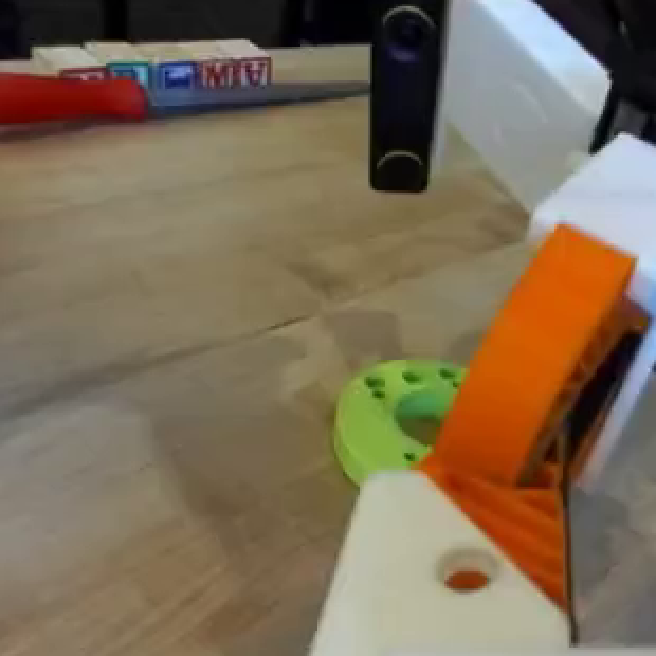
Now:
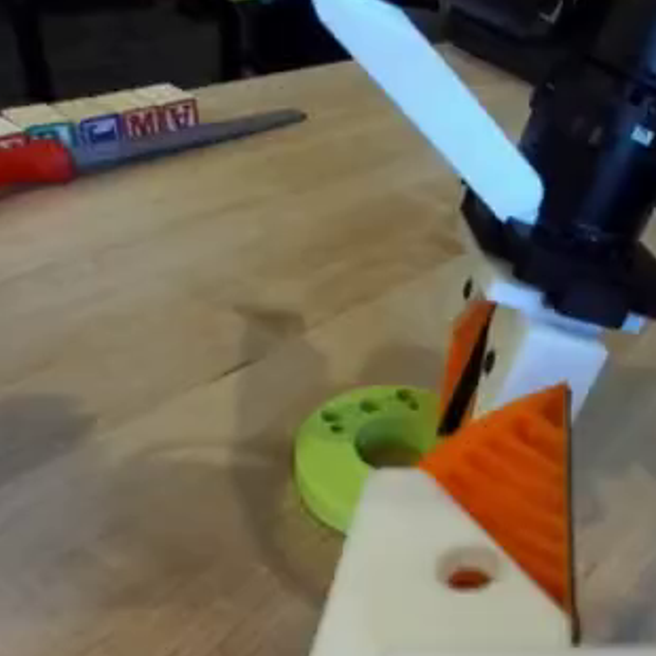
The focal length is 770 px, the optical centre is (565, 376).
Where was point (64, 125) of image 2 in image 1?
[143, 66]
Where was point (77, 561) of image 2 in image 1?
[115, 488]
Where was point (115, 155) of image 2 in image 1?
[188, 102]
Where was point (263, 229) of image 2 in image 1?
[322, 193]
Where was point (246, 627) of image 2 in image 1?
[272, 575]
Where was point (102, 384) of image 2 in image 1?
[155, 320]
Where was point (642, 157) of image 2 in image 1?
moved
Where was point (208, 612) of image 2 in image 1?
[237, 555]
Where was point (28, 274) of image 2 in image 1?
[93, 205]
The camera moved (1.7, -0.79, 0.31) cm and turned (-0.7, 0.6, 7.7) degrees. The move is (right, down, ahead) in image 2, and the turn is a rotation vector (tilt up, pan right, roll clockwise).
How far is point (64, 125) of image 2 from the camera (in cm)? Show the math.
In image 1: (143, 66)
Lens distortion: small
Without the rotation = (143, 66) rotated by (0.7, -0.6, -7.7) degrees = (92, 114)
Disparity in x = 92 − 64 = 28 px
Pixels from centre = 92 − 565 = -473 px
Depth = (focal length × move right − pixels from centre × move ahead) / disparity = (770 × 1.7 − (-473) × 0.31) / 28 = (1309 − (-146.63)) / 28 = 1455.63 / 28 = 52.0 cm
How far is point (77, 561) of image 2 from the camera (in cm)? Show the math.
In image 1: (115, 488)
Lens distortion: small
Without the rotation = (115, 488) rotated by (0.7, -0.6, -7.7) degrees = (124, 539)
Disparity in x = 124 − 77 = 47 px
Pixels from centre = 124 − 565 = -441 px
Depth = (focal length × move right − pixels from centre × move ahead) / disparity = (770 × 1.7 − (-441) × 0.31) / 47 = (1309 − (-136.71)) / 47 = 1445.71 / 47 = 30.8 cm
